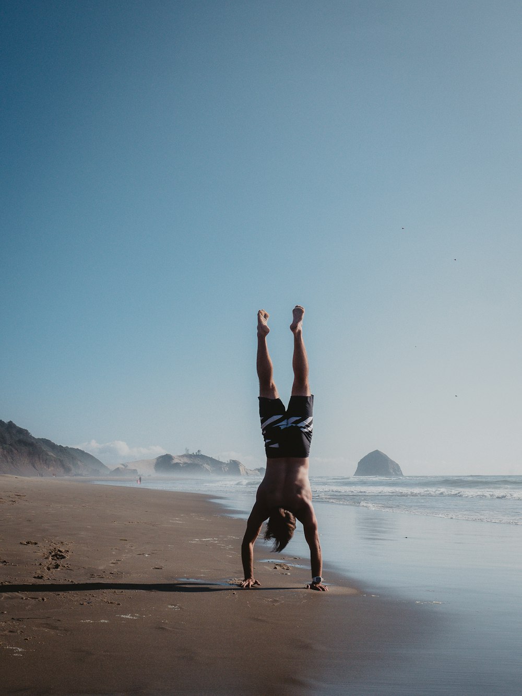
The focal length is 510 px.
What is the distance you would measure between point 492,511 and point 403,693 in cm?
1585

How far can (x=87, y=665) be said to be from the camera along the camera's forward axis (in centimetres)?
278

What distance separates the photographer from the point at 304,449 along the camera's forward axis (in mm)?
5133

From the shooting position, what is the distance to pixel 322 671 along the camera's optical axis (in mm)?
2879

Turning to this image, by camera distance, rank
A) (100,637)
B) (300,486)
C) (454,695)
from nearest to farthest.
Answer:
(454,695), (100,637), (300,486)

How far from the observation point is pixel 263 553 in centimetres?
775

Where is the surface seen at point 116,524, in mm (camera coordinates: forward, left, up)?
(9648, 2737, -3333)

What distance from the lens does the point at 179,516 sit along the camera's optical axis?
43.3ft

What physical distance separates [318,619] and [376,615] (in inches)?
22.8

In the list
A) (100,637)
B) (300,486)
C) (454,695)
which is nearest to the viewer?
(454,695)

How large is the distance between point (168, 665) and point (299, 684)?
743 millimetres

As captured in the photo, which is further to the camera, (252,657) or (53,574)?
(53,574)

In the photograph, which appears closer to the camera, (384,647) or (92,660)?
(92,660)

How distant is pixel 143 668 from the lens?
2.78 meters

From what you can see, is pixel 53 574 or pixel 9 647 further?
pixel 53 574

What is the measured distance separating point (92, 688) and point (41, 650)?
666mm

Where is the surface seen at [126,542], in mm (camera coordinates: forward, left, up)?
(7477, 1975, -2850)

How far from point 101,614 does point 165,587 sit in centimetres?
111

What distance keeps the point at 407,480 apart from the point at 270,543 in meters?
53.4

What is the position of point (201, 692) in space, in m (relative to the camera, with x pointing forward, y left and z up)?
(2.52, 0.30, -1.70)

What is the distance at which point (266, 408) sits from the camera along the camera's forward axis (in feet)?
17.4

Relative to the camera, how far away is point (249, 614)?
4.00 metres

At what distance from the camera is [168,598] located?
4.39 metres
